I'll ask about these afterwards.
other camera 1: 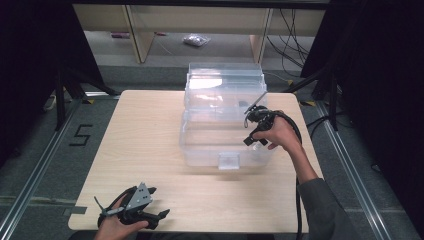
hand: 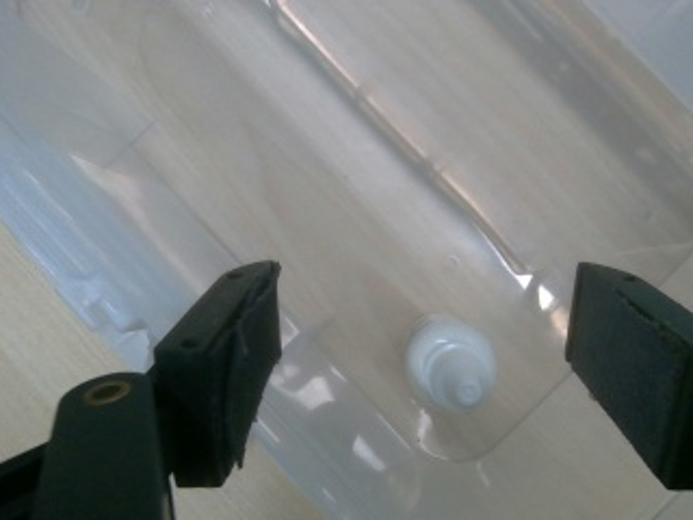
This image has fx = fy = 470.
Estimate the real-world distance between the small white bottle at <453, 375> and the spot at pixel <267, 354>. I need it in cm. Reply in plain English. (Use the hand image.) It's about 13.6 centimeters.
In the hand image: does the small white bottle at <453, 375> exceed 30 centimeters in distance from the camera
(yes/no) No.
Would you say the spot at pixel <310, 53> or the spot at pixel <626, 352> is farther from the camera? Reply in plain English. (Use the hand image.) The spot at pixel <310, 53> is deeper.
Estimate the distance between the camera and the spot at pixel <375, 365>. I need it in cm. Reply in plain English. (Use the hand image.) Approximately 21.2 centimeters.
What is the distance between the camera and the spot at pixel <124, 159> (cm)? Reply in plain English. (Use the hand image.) Somewhere near 22.4 centimeters.
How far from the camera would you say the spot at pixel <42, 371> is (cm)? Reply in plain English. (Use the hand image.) 22.4 centimeters.
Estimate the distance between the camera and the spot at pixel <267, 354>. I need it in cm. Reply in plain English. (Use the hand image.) It's about 9.3 centimeters away.
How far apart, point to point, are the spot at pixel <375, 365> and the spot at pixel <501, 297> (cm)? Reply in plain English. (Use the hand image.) Somewhere around 6.4 centimeters.
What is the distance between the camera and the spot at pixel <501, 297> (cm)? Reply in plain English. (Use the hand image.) It's about 20.9 centimeters away.
